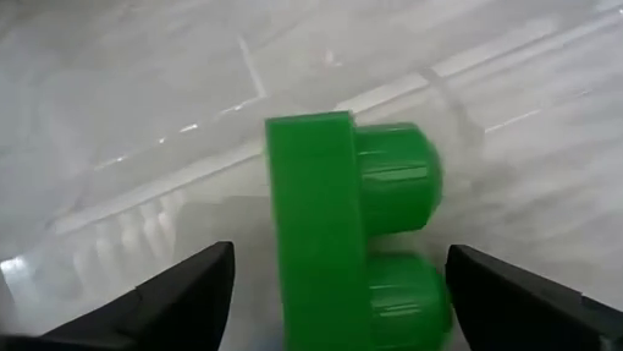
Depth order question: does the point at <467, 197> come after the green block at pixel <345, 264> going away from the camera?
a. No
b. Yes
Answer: b
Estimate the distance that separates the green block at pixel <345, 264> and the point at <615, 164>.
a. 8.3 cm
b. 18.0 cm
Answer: a
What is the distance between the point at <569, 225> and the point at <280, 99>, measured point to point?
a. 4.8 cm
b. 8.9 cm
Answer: b
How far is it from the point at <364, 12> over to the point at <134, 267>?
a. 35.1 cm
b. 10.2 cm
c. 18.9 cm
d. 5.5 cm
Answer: b
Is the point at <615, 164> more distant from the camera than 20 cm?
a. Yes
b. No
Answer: b
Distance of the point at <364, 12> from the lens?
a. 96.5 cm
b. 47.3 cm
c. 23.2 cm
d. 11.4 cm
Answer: d
